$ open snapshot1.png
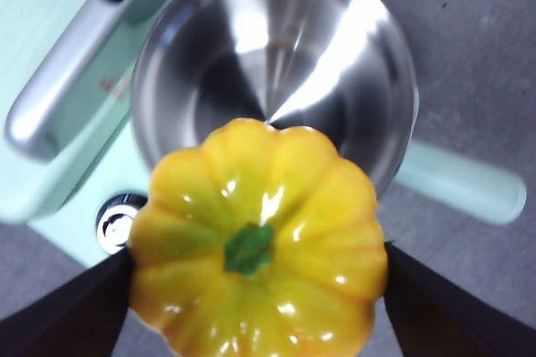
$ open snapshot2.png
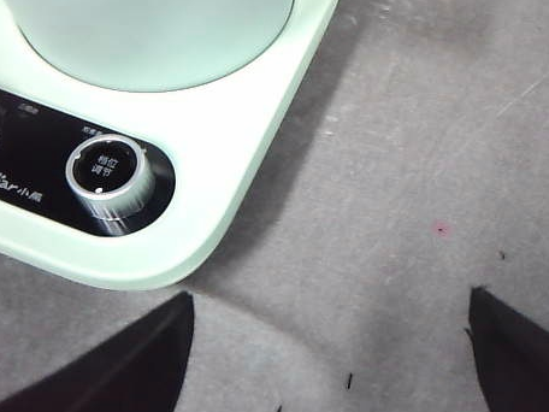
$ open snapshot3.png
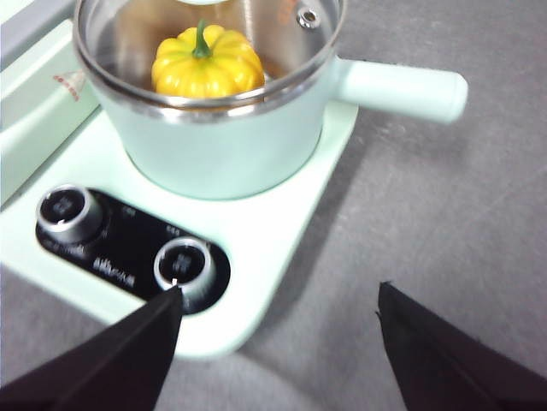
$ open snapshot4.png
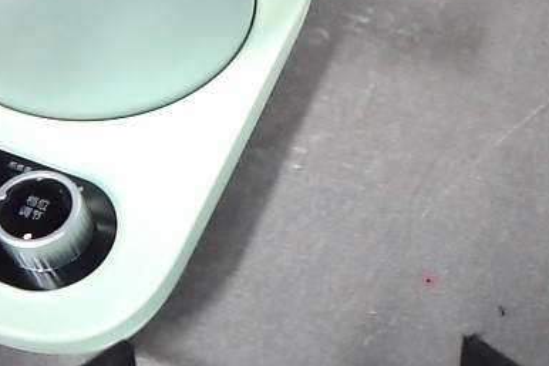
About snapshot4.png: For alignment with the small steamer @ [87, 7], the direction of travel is left.
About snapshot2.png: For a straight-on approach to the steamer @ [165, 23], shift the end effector 7.3 cm left and 4.9 cm up.
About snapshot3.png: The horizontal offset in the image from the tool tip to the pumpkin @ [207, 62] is 5.0 cm left.
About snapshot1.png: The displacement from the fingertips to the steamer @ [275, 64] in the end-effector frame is 1.3 cm right, 3.6 cm up and 16.4 cm forward.
